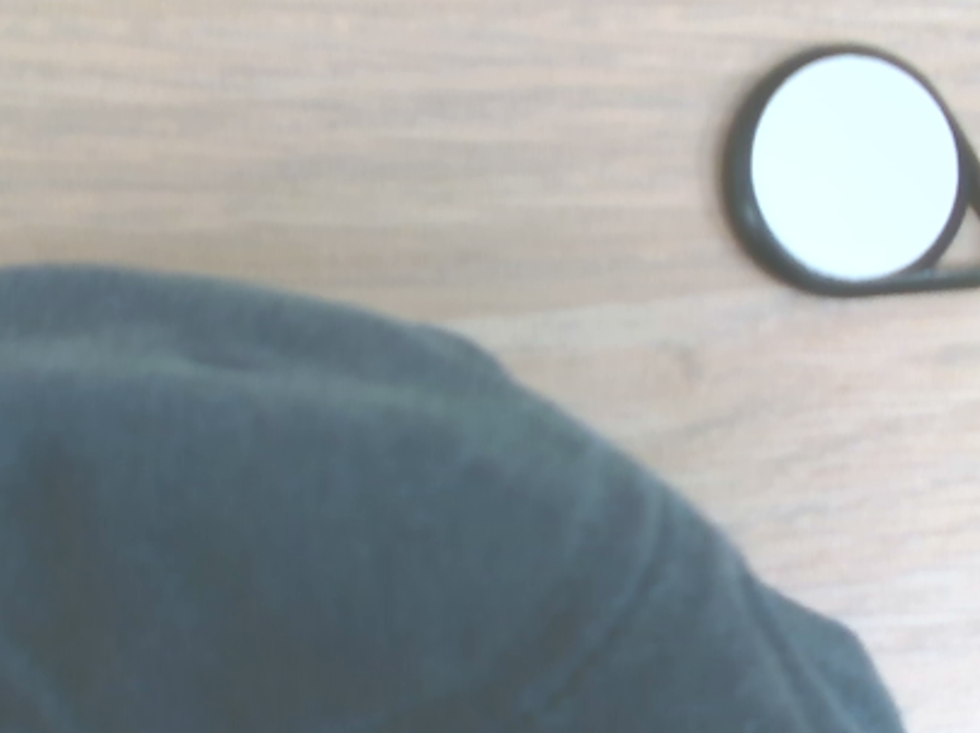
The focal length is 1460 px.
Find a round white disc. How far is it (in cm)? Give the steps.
Location: (855, 156)
Edge pixels: (820, 62), (890, 273)
Apparent size = sqrt((890 - 820)^2 + (273 - 62)^2) = 222 px
Actual size: about 3.0 cm
Distance from the camera = focal length * actual size / apparent size = 1460 * 3.0 / 222 = 19.7 cm
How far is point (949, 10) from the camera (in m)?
0.205
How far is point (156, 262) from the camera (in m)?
0.184
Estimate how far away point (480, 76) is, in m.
0.192
